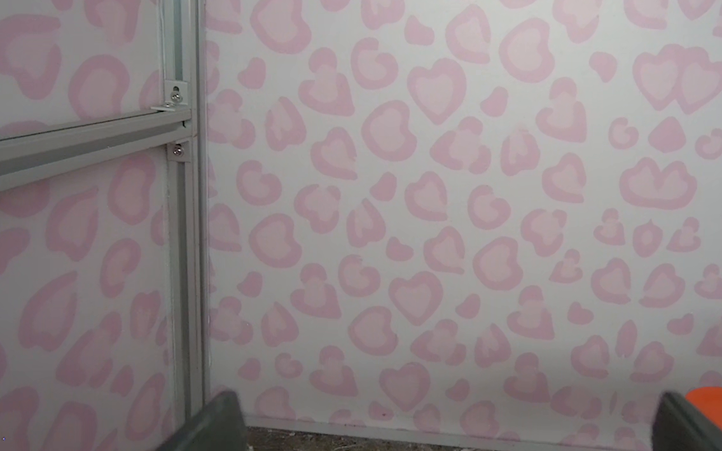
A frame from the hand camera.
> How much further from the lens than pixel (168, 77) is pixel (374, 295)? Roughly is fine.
83 millimetres.
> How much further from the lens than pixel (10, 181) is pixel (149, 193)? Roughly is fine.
190 millimetres.
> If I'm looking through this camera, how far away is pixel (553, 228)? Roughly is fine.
538 millimetres.
